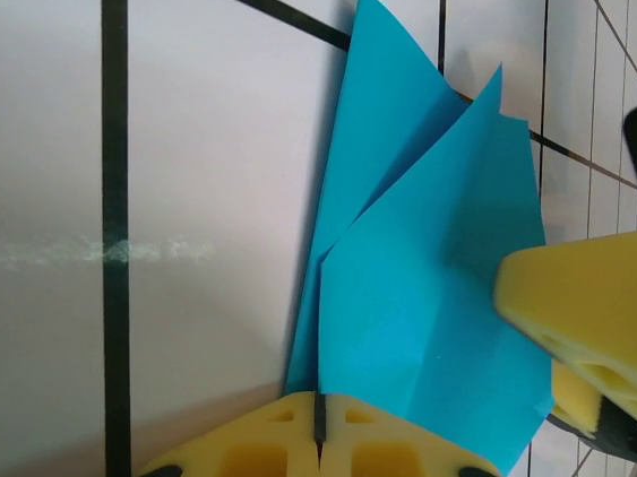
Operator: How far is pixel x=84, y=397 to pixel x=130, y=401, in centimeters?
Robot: 0.7 cm
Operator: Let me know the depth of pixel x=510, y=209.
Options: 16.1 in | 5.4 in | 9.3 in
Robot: 5.4 in
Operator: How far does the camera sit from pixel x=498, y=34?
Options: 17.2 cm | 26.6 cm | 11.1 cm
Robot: 17.2 cm
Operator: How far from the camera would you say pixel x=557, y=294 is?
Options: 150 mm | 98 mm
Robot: 98 mm
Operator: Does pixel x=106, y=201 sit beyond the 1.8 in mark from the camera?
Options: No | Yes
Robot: Yes
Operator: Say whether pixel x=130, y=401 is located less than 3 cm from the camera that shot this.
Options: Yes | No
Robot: No
